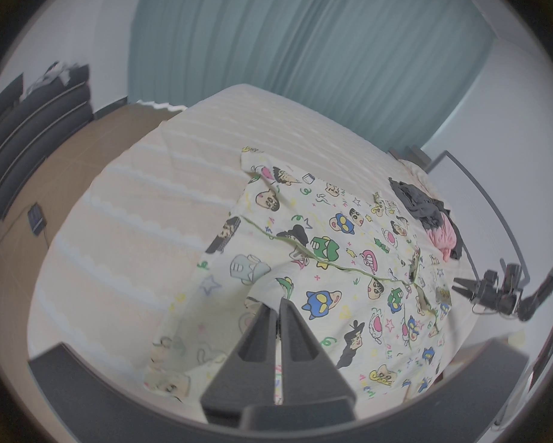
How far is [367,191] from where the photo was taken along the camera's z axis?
44.9 centimetres

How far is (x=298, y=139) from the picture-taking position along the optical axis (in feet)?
1.568

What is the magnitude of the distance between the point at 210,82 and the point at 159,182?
1512mm

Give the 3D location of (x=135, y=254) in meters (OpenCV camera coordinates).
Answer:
(-0.161, 0.038, 0.138)

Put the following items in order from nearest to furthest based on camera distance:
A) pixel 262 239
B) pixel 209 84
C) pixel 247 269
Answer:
pixel 247 269 < pixel 262 239 < pixel 209 84

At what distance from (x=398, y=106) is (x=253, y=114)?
1.566 metres

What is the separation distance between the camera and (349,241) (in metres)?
0.270

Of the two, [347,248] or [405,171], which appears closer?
[347,248]

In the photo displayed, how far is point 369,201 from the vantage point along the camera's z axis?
41.2 cm

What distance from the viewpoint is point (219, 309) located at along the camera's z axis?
5.52 inches

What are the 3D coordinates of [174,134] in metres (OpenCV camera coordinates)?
(-0.232, -0.196, 0.285)

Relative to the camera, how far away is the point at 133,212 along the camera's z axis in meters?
0.163

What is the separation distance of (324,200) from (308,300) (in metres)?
0.212

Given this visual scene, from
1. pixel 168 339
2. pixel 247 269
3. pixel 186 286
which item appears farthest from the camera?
pixel 247 269

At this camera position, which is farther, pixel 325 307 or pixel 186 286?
pixel 325 307

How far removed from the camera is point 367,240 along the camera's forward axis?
28.6 cm

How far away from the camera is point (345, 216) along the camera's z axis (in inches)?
11.63

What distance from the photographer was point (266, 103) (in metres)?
0.645

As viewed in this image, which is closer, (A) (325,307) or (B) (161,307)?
(B) (161,307)

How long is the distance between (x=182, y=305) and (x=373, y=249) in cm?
32.3

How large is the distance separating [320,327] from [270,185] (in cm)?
22.9

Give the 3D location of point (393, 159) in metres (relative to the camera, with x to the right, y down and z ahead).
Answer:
(1.051, -0.555, 1.140)

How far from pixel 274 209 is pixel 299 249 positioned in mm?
74
